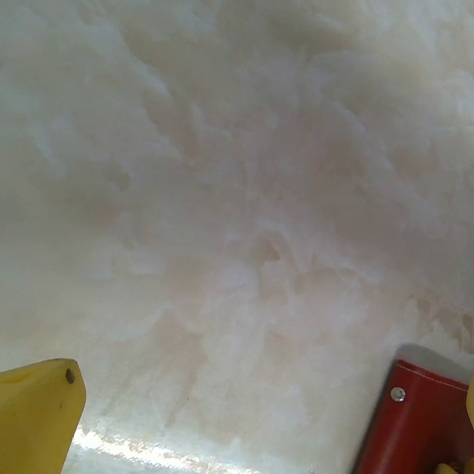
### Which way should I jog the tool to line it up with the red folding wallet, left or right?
right

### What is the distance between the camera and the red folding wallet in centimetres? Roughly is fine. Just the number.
19

